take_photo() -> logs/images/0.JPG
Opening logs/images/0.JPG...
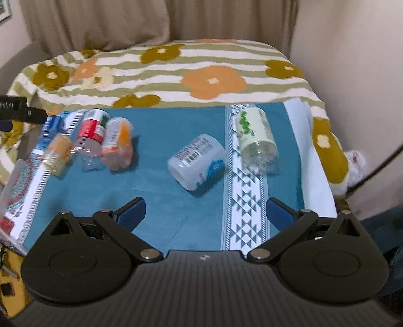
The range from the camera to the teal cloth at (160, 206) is 281 mm.
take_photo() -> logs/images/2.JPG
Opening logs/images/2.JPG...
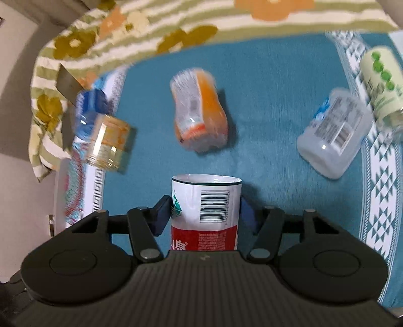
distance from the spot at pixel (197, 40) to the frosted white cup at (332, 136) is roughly 547 mm
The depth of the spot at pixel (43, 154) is 800 mm.
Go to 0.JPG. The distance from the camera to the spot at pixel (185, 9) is 1020 mm.
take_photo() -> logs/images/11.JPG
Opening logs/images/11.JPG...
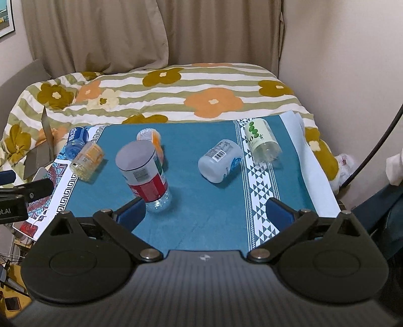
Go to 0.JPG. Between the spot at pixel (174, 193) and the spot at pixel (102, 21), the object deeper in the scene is the spot at pixel (102, 21).
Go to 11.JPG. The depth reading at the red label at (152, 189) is 283 mm.
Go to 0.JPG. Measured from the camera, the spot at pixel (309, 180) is 245 mm away.
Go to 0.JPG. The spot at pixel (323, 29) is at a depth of 670 mm.
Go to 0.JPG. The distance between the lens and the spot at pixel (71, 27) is 966 mm.
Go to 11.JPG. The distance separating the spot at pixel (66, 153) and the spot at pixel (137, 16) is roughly 1187 mm.
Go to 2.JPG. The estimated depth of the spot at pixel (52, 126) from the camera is 789 mm.
